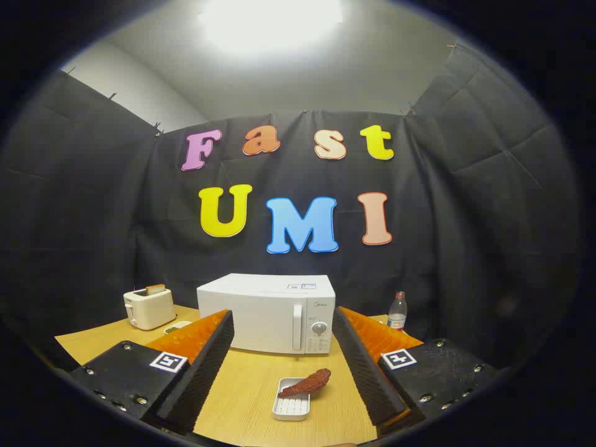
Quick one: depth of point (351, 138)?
43.0 inches
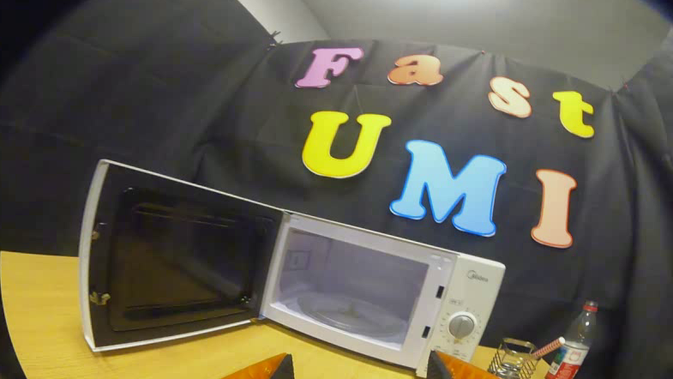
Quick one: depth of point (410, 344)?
13.1 inches
